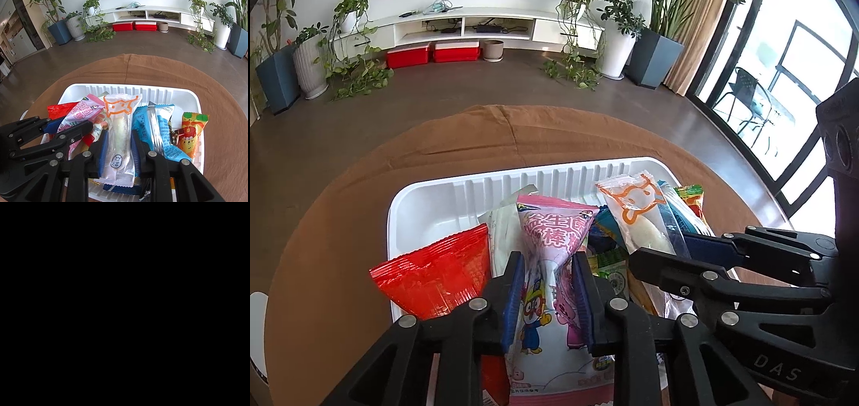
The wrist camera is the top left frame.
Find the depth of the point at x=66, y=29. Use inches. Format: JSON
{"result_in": 62.1}

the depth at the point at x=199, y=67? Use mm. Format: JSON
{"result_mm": 913}

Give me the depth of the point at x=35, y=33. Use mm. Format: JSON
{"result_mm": 1669}

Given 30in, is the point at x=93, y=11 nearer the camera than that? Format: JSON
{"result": false}

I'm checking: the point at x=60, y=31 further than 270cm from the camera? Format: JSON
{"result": false}

